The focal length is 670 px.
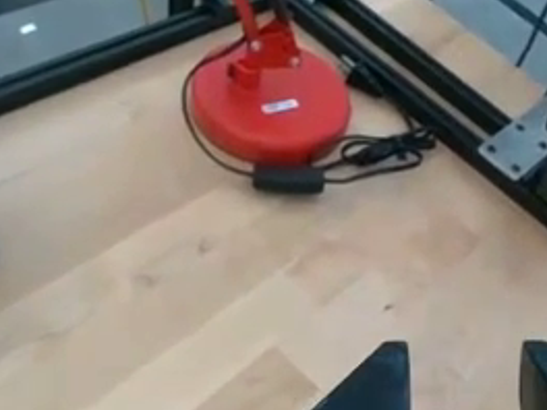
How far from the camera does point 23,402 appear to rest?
455 millimetres

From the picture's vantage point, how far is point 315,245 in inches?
22.25

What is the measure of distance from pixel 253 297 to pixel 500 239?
0.239 metres

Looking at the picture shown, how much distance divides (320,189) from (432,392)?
0.198 meters

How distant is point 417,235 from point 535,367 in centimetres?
50.7

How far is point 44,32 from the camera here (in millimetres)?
2031

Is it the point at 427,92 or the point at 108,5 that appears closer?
the point at 427,92

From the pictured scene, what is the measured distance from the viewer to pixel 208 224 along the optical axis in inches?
22.23

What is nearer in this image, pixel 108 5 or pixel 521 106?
pixel 521 106

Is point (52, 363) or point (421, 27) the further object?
point (421, 27)

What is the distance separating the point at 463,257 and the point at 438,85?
0.213 meters

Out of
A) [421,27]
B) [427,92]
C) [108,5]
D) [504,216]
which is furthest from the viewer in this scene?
[108,5]

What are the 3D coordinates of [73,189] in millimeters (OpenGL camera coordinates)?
(-154, 11, -569)

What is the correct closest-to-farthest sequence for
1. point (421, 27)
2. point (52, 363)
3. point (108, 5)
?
1. point (52, 363)
2. point (421, 27)
3. point (108, 5)

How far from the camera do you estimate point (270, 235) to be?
22.26 inches

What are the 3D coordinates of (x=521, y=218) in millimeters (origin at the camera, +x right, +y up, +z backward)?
(238, -12, -619)

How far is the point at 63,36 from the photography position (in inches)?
80.18

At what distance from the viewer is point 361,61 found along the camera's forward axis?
2.312 ft

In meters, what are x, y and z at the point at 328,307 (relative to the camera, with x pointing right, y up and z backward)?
(0.044, -0.081, -0.528)

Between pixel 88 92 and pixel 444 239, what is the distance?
13.48 inches

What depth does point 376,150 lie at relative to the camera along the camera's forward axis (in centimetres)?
62.3

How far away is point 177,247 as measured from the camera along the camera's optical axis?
0.546 m

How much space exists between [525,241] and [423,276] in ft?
0.391
